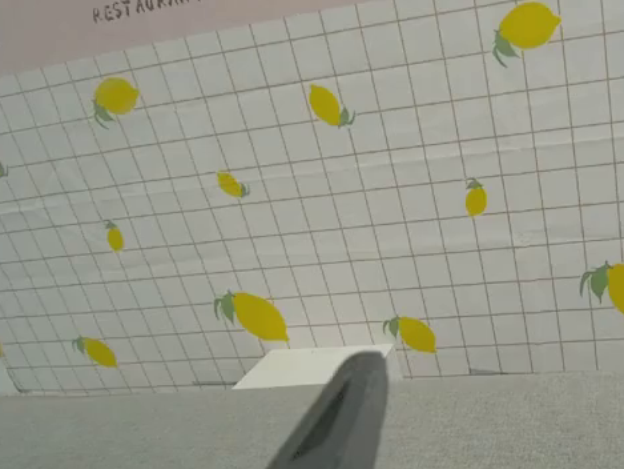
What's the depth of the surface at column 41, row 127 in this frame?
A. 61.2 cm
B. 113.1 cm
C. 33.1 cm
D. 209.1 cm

B. 113.1 cm

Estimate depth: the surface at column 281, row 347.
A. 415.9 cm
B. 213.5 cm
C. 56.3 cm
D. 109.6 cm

D. 109.6 cm

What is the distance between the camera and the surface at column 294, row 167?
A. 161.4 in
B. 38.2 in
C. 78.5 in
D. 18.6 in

B. 38.2 in

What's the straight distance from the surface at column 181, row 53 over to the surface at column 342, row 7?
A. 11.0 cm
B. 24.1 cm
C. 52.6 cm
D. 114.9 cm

B. 24.1 cm

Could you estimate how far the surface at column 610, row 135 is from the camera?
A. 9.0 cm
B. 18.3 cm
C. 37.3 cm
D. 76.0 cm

D. 76.0 cm

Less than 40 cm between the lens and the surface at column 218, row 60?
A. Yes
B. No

B. No

